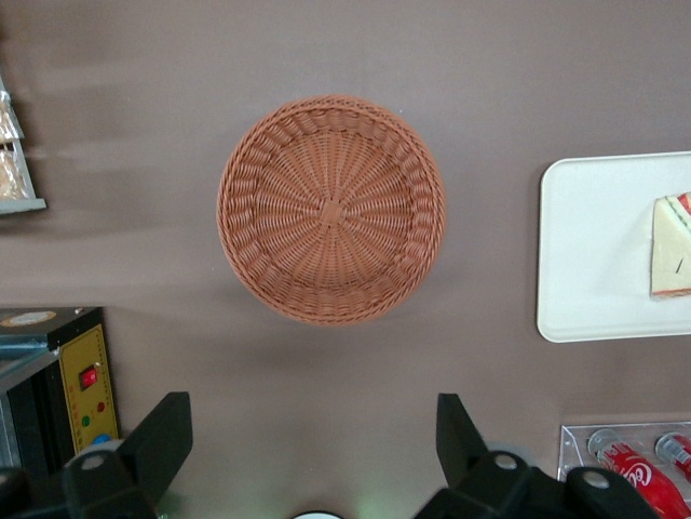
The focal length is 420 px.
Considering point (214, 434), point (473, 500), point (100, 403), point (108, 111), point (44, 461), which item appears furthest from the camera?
point (214, 434)

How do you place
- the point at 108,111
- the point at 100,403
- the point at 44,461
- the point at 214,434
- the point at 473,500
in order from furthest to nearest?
1. the point at 214,434
2. the point at 100,403
3. the point at 108,111
4. the point at 44,461
5. the point at 473,500

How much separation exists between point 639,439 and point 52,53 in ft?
3.35

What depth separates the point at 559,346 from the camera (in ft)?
2.07

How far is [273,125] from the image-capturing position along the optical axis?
519mm

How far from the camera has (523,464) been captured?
0.338 ft

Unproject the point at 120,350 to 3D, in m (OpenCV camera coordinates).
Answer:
(-0.346, 0.130, 0.631)

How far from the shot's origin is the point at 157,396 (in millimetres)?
646

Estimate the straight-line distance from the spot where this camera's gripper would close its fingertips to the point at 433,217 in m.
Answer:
0.41

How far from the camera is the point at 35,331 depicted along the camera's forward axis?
19.95 inches

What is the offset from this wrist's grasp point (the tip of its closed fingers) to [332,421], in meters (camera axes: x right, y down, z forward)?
(-0.014, 0.192, 0.491)

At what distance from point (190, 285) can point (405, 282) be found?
31.1 cm

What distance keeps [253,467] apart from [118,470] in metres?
0.64

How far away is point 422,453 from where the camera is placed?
0.67 m

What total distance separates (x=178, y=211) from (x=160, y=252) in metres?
0.07

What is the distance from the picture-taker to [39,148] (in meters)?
0.57

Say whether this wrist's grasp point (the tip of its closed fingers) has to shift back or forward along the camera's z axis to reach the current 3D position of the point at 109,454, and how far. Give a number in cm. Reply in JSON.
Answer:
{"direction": "back", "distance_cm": 5.6}

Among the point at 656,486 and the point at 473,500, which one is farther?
the point at 656,486

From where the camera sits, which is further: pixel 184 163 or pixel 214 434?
pixel 214 434

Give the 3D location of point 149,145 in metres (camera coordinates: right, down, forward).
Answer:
(-0.273, -0.164, 0.571)

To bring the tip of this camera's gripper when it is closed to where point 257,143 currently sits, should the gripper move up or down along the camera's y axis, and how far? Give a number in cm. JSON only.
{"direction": "up", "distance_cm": 20.6}

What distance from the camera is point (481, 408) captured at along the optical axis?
0.65 m

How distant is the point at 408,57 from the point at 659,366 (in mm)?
589

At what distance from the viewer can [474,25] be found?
21.32 inches

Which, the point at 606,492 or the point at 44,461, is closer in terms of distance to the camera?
the point at 606,492

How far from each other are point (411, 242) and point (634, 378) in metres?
0.42

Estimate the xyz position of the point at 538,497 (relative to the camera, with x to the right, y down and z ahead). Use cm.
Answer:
(4.5, 5.5, 9.8)
